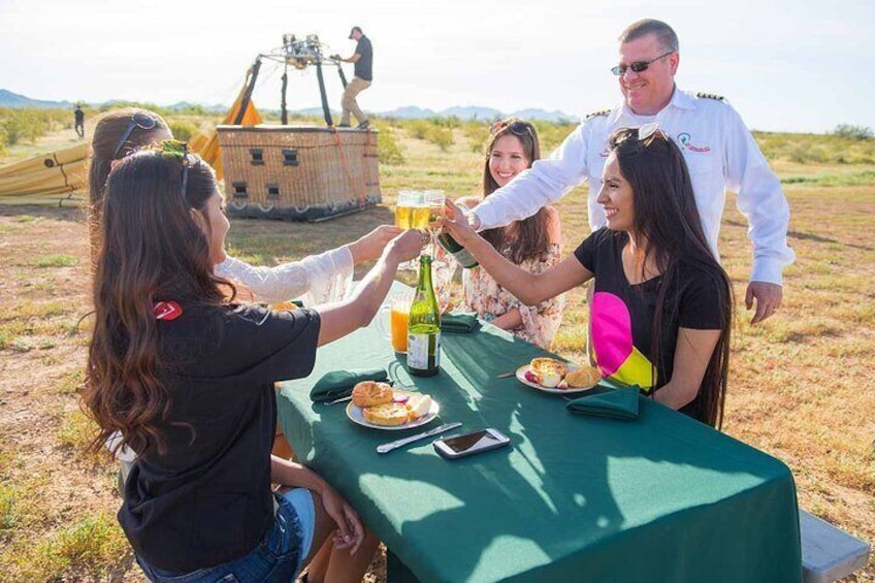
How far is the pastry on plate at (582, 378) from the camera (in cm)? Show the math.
Edges: (565, 376), (601, 376)
Actual span across the line of sight ≈ 12.0 cm
Apparent span = 601 - 565 = 36 px
Focal length ≈ 640 px
Distance = focal length · actual span / apparent span = 640 · 12.0 / 36 = 213.3 cm
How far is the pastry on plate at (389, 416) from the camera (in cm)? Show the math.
Edges: (365, 419), (408, 411)
Actual span across the line of sight ≈ 12.7 cm
Apparent span = √((408 - 365)² + (419 - 411)²) = 44 px
Distance = focal length · actual span / apparent span = 640 · 12.7 / 44 = 184.7 cm
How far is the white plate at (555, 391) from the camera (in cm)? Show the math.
Edges: (520, 383), (597, 382)
Actual span across the line of sight ≈ 25.7 cm
Apparent span = √((597 - 520)² + (383 - 382)²) = 77 px
Distance = focal length · actual span / apparent span = 640 · 25.7 / 77 = 213.6 cm
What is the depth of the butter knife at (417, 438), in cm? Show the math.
Edges: (376, 451), (462, 423)
Actual span across the line of sight ≈ 24.9 cm
Apparent span = √((462 - 376)² + (451 - 423)²) = 90 px
Distance = focal length · actual span / apparent span = 640 · 24.9 / 90 = 177.1 cm
